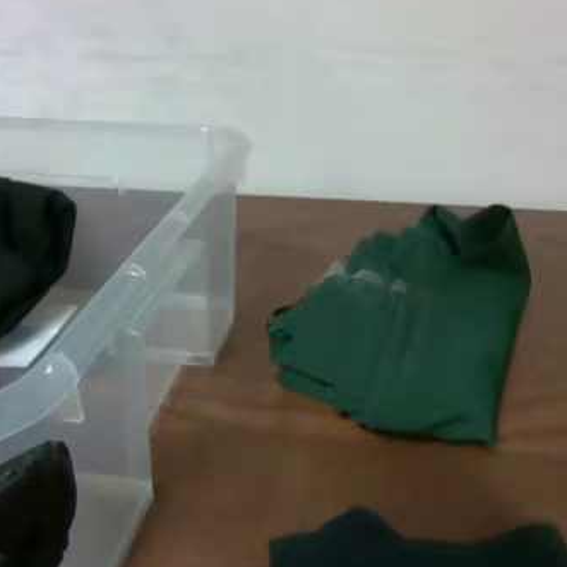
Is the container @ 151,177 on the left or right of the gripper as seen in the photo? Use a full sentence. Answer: Horizontally, the container @ 151,177 is offset from the gripper to the left.
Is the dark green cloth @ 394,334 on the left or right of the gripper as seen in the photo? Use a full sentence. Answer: Horizontally, the dark green cloth @ 394,334 is offset from the gripper to the right.
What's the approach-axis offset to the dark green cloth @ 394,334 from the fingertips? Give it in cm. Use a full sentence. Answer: The forward distance from the fingertips along the approach axis to the dark green cloth @ 394,334 is 21.4cm.
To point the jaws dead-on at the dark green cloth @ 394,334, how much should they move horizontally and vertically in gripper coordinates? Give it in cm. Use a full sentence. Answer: The sideways and vertical offset from the gripper's axis to the dark green cloth @ 394,334 is 2.7cm right and 9.0cm down.
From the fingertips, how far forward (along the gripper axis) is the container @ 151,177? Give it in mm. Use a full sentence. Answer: Counting only the direction the gripper points, the container @ 151,177 is ahead of the jaw tips by 310mm.
